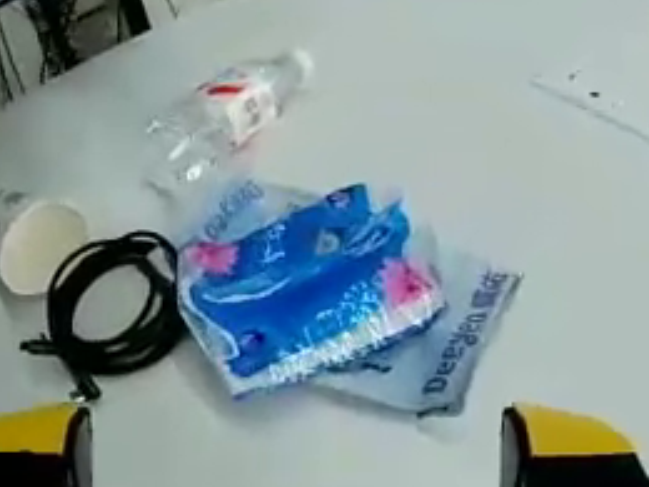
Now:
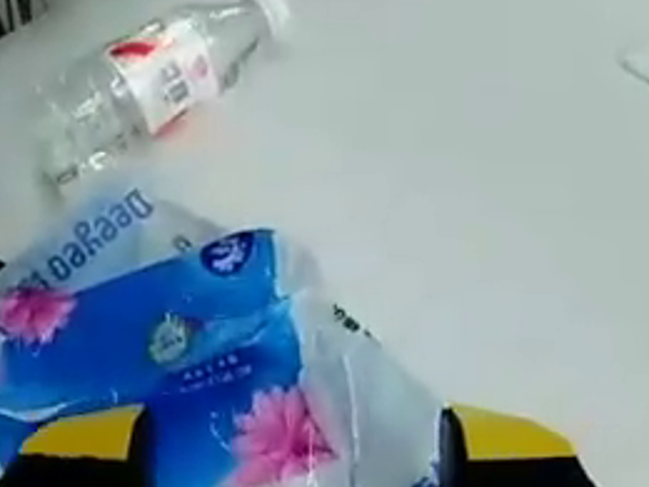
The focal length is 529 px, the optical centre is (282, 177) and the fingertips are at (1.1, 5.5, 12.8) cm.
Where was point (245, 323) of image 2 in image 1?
[371, 226]
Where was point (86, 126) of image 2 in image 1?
[199, 142]
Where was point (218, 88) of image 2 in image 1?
[275, 116]
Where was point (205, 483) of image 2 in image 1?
[368, 313]
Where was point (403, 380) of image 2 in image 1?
[453, 249]
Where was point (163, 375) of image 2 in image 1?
[330, 260]
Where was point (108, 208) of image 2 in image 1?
[237, 191]
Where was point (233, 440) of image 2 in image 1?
[379, 286]
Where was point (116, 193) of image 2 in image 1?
[238, 182]
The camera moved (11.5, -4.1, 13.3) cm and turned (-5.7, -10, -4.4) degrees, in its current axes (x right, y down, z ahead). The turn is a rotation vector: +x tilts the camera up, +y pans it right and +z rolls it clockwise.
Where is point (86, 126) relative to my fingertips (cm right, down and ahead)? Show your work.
Match in image 1: (199, 142)
Lens distortion: small
With the camera's turn undone = (199, 142) rotated by (5.7, 10, 4.4) degrees = (297, 86)
Disparity in x = 297 - 86 = 211 px
Pixels from centre = 297 - 282 = 15 px
Depth = (focal length · move right - pixels from centre · move ahead) / disparity = (529 · 11.5 - 15 · 13.3) / 211 = (6083.5 - 199.5) / 211 = 5884 / 211 = 27.9 cm
Right of the camera ≈ -10.9 cm
Down from the camera ≈ -2.8 cm
From the fingertips = (right, down, depth) - fingertips = (-10.9, -2.8, 27.9) - (1.1, 5.5, 12.8) = (-12.0, -8.3, 15.1) cm
Is that point where the fingertips would close? no
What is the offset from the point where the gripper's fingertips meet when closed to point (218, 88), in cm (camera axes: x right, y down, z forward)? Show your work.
Match in image 1: (275, 116)
Lens distortion: small
With the camera's turn undone = (275, 116) rotated by (5.7, 10, 4.4) degrees = (376, 64)
Disparity in x = 376 - 218 = 158 px
Pixels from centre = 376 - 282 = 94 px
Depth = (focal length · move right - pixels from centre · move ahead) / disparity = (529 · 11.5 - 94 · 13.3) / 158 = (6083.5 - 1250.2) / 158 = 4833.3 / 158 = 30.6 cm
Right of the camera = (x - centre x) · depth / focal length = (218 - 282) · 30.6 / 529 = -3.7 cm
Down from the camera = (y - centre y) · depth / focal length = (88 - 177) · 30.6 / 529 = -5.1 cm
From the fingertips = (right, down, depth) - fingertips = (-3.7, -5.1, 30.6) - (1.1, 5.5, 12.8) = (-4.8, -10.6, 17.8) cm
Is that point where the fingertips would close? no
